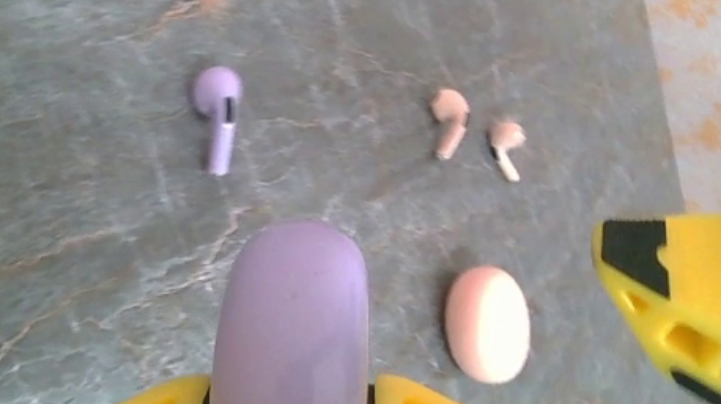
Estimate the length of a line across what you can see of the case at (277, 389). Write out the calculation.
Physical size ≈ 2.0 cm
Edge pixels: (208, 389), (372, 389)
Apparent size = 372 − 208 = 164 px
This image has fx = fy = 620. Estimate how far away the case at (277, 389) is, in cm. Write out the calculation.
Depth = focal length × physical size / apparent size = 620 × 2.0 / 164 = 7.6 cm
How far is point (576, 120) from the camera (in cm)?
41.8
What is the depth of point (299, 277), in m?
0.078
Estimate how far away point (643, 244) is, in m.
0.149
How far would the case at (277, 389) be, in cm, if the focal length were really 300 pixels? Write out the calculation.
Depth = focal length × physical size / apparent size = 300 × 2.0 / 164 = 3.7 cm
